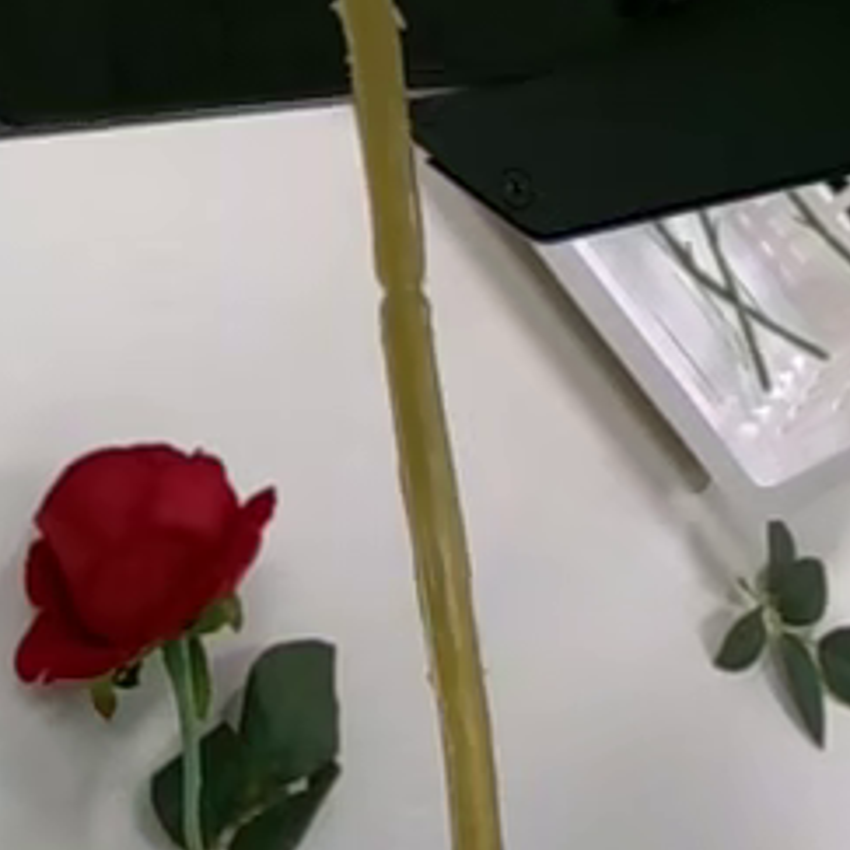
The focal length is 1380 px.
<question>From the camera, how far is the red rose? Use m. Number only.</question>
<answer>0.433</answer>
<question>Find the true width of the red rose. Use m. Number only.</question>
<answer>0.074</answer>
